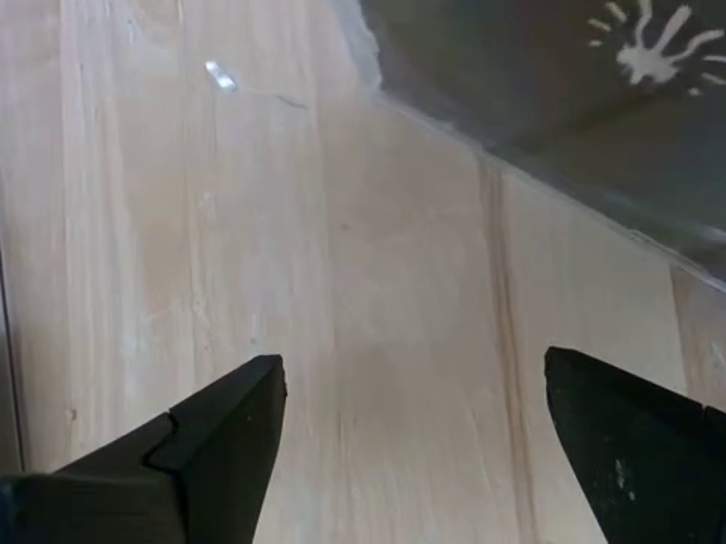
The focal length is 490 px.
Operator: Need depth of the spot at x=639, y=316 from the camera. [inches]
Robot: I'd estimate 5.4 inches.
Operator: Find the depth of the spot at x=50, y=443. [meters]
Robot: That's 0.167 meters.
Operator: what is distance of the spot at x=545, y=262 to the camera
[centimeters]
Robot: 14.4 centimeters, roughly.
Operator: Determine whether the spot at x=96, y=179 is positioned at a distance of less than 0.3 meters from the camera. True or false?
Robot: True.
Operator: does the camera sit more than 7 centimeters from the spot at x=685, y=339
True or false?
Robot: True.
